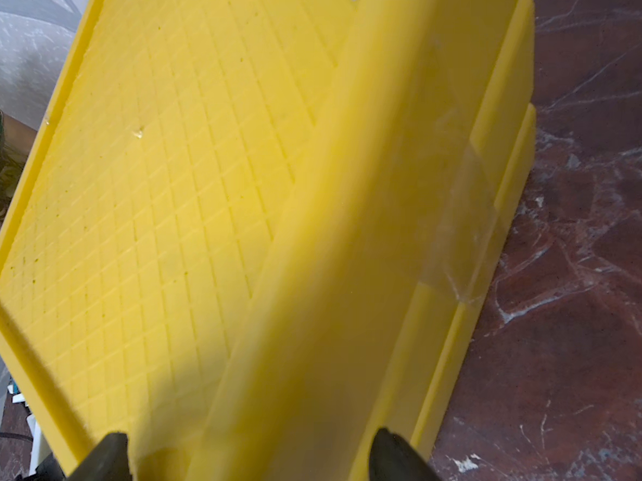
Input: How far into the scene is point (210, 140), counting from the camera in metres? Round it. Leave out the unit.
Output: 0.11
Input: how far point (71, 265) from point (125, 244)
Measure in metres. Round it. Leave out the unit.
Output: 0.04
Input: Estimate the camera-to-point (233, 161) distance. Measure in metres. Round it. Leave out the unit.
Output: 0.10
